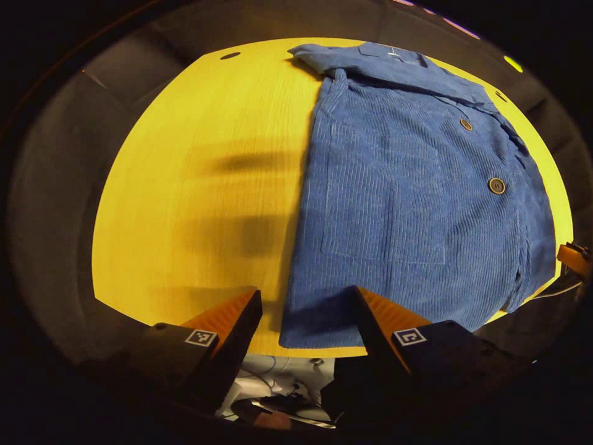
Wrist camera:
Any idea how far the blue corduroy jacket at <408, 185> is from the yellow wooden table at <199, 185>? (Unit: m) 0.207
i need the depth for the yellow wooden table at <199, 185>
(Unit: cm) 18.8
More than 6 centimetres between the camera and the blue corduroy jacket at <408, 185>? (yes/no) Yes
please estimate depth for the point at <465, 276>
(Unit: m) 0.123
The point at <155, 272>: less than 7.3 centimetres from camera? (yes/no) No
